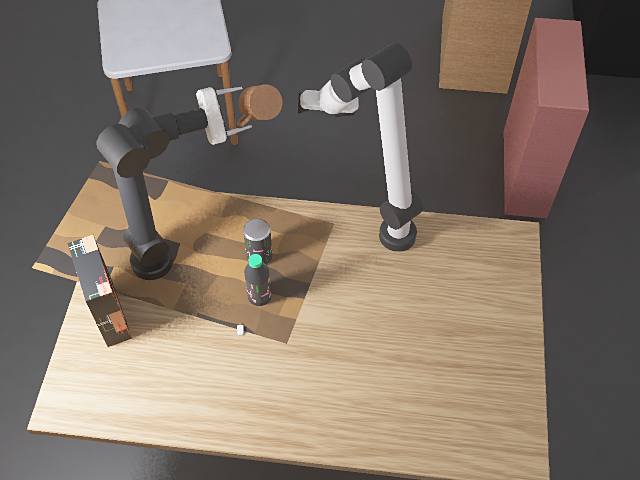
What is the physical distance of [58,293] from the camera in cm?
277.1

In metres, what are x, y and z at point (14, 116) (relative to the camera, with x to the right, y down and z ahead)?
(-1.225, -0.495, 3.237)

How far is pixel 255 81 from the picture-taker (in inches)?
131.73

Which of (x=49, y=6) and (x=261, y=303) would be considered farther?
(x=49, y=6)

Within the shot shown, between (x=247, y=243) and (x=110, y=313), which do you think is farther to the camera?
(x=247, y=243)

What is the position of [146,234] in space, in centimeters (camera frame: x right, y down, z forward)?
(-40.7, -1.3, 189.4)

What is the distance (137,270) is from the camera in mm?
1992

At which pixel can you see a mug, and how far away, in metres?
(259, 103), 1.831 metres

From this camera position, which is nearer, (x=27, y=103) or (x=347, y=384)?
(x=347, y=384)

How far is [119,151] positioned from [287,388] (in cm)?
65.2

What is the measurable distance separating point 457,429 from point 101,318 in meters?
0.832

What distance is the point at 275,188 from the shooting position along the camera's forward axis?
9.935 feet

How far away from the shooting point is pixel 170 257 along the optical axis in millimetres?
2015

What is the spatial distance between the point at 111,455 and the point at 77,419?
2.275 ft

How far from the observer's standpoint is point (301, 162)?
309.9 centimetres

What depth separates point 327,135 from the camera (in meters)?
3.177

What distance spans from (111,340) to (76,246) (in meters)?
0.243

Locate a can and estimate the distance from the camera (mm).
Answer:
[258,239], 1938 mm

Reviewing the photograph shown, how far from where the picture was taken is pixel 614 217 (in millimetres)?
2950
